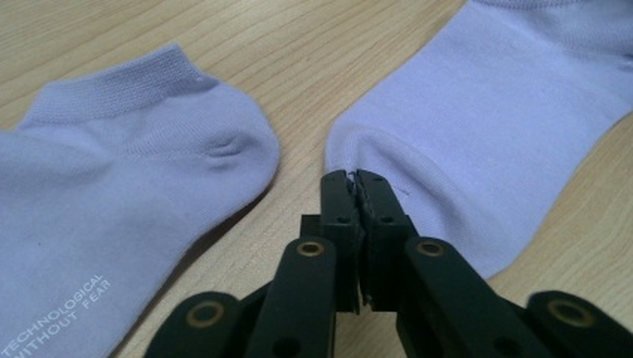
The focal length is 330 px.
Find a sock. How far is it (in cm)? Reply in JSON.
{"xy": [478, 126], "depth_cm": 12.6}
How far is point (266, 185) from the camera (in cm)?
11.8
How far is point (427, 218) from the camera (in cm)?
10.7
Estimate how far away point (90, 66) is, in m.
0.138
